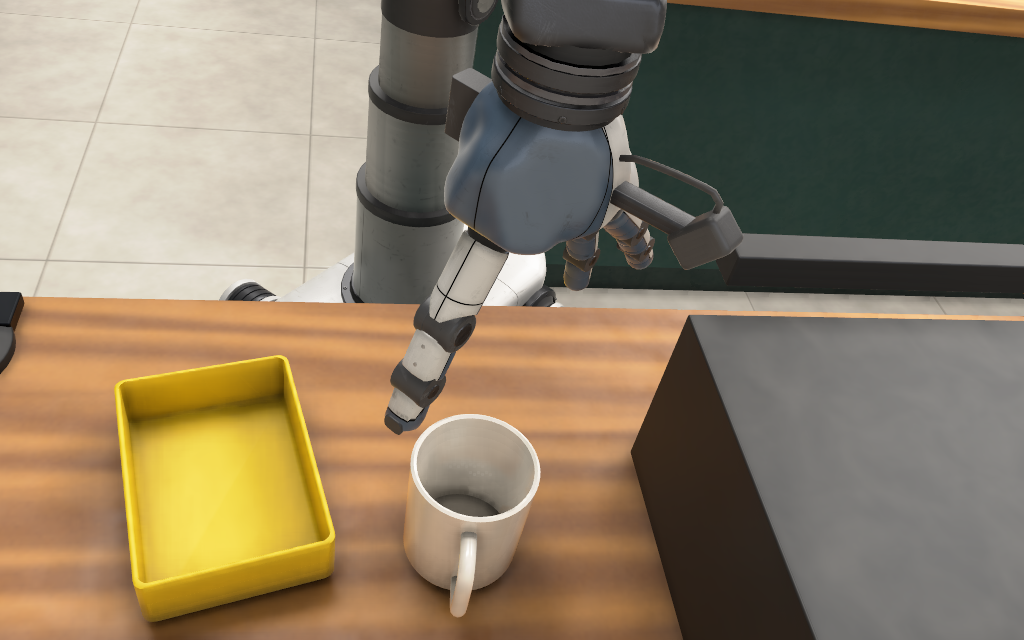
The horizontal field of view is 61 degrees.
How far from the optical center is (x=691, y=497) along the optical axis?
0.626m

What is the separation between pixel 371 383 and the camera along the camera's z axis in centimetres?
76.3

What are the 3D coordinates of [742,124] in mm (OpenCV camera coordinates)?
(534, -453, 2008)

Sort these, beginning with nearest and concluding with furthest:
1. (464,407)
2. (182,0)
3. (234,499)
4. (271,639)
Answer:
(271,639) < (234,499) < (464,407) < (182,0)

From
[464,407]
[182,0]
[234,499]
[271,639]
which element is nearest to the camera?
[271,639]

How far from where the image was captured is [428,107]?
1088mm

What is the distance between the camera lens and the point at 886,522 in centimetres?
52.9

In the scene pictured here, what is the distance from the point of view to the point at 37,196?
223.2 centimetres

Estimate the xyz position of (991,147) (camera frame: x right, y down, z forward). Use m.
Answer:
(1.196, -0.430, 2.161)

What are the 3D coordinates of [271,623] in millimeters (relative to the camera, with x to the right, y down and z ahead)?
(-166, 209, 597)

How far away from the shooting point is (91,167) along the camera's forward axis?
2.347 metres

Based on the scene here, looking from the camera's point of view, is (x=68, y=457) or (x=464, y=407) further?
(x=464, y=407)

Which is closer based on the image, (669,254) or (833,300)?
(669,254)

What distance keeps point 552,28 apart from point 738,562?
14.63 inches

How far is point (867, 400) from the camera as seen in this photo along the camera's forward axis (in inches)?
23.71

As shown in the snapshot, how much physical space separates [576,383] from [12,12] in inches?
112.37

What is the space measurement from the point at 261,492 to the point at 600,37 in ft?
1.539

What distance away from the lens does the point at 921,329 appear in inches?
26.27

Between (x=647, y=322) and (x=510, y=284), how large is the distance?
59.1 cm

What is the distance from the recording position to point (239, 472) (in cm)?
67.4

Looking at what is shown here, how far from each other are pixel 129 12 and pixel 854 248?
294.0 cm

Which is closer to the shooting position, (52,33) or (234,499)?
(234,499)

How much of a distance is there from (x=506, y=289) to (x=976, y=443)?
919mm
